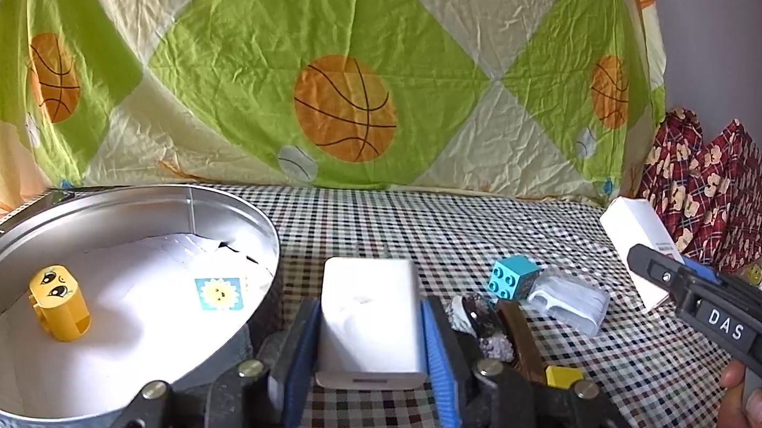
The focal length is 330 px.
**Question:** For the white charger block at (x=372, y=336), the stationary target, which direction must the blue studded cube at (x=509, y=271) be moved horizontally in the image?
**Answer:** left

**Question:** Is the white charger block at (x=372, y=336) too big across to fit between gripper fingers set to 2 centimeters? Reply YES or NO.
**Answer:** YES

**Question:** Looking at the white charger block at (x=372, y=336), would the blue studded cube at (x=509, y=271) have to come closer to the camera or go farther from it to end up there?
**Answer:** closer

